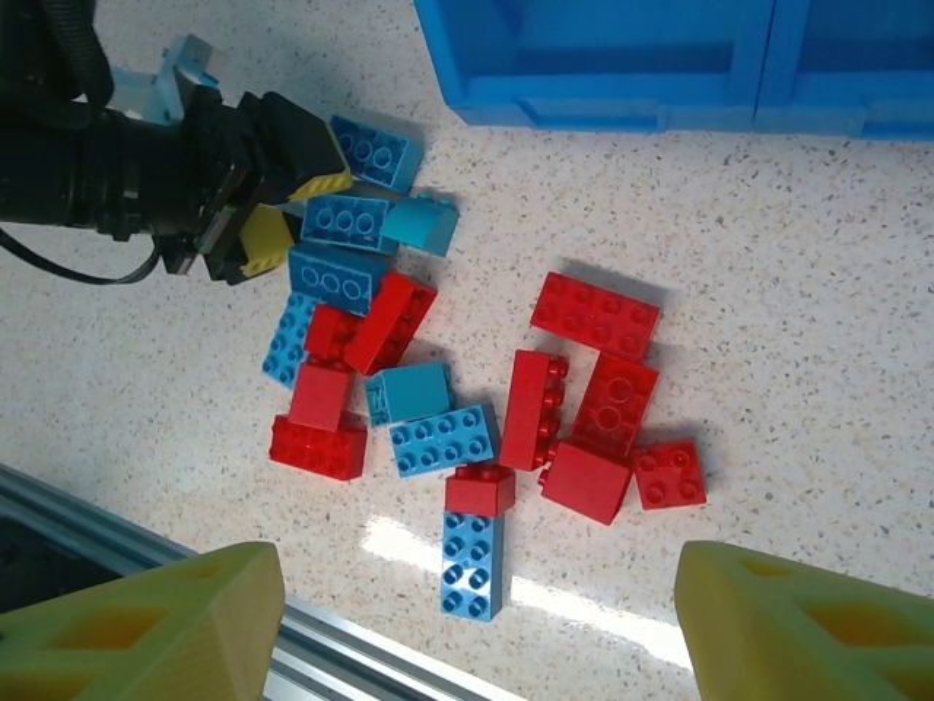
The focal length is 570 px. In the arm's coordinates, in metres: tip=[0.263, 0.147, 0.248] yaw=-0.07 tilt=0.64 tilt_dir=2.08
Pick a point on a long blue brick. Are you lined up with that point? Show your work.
Long blue brick: pixel (461, 437)
Going straight down, the gripper lands at: (639, 447)
Offset right in the image ≈ -0.100 m
Offset up in the image ≈ 0.003 m
Image right, in the arm's axes = (cos(yaw), sin(yaw)) = (cos(-0.07), sin(-0.07)) = (0.998, -0.070)
Image up, in the arm's axes = (-sin(yaw), cos(yaw)) = (0.070, 0.998)
Move = offset right × image right + offset up × image up = -0.100 × (0.998, -0.070) + 0.003 × (0.070, 0.998) = (-0.100, 0.010) m
New position = tip + move = (0.263, 0.147) + (-0.100, 0.010) = (0.163, 0.157) m
Distance to move = √((-0.100)² + 0.010²) = 0.100 m
Lined up (within 0.02 m)? 0.100 ≥ 0.02, so no
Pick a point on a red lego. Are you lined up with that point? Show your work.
Red lego: pixel (610, 322)
Going straight down, the gripper lands at: (639, 447)
Offset right in the image ≈ -0.013 m
Offset up in the image ≈ 0.065 m
Image right, in the arm's axes = (cos(yaw), sin(yaw)) = (cos(-0.07), sin(-0.07)) = (0.998, -0.070)
Image up, in the arm's axes = (-sin(yaw), cos(yaw)) = (0.070, 0.998)
Move = offset right × image right + offset up × image up = -0.013 × (0.998, -0.070) + 0.065 × (0.070, 0.998) = (-0.008, 0.066) m
New position = tip + move = (0.263, 0.147) + (-0.008, 0.066) = (0.255, 0.213) m
Distance to move = √((-0.008)² + 0.066²) = 0.066 m
Lined up (within 0.02 m)? 0.066 ≥ 0.02, so no
